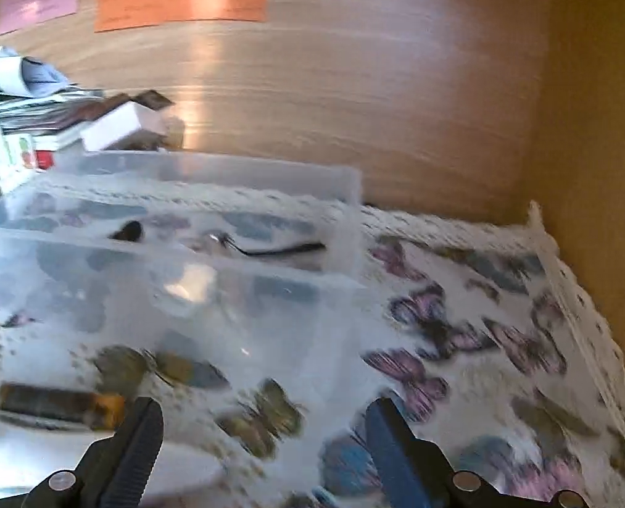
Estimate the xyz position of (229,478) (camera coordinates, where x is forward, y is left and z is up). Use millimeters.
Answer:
(142, 35, -97)

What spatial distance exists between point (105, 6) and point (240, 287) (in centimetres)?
41.8

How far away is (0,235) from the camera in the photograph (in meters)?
0.17

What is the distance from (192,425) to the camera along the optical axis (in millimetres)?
163

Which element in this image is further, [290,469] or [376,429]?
[290,469]

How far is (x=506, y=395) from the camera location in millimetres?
202

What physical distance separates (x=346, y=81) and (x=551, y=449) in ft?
1.23

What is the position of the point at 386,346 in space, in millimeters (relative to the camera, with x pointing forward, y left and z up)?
(230, -47, -56)

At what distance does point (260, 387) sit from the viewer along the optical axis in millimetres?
189

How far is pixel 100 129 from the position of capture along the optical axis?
346 mm

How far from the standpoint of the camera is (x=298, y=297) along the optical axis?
0.542 feet

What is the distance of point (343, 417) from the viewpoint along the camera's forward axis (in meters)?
0.18

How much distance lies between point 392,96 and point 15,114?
40.1 cm

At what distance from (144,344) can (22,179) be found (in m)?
0.29

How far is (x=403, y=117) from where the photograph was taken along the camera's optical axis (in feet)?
1.30

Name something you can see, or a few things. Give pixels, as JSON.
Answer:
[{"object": "clear bin", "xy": [160, 273]}]

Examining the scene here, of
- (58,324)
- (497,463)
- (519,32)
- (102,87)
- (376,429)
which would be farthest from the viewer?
(102,87)

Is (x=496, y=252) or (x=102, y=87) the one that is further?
(x=102, y=87)
